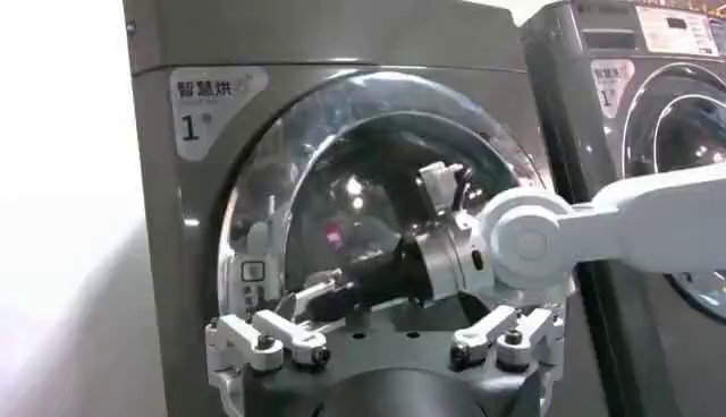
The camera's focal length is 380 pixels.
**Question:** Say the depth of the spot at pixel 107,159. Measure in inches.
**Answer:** 48.3 inches

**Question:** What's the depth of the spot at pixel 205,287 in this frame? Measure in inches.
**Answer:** 17.4 inches

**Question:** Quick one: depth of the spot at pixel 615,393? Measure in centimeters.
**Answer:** 59.7 centimeters

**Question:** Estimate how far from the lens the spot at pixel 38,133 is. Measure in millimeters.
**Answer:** 1173 millimeters

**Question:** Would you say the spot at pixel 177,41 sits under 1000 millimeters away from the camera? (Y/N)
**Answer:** Y

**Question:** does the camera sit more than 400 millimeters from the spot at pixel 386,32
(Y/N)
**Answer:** Y

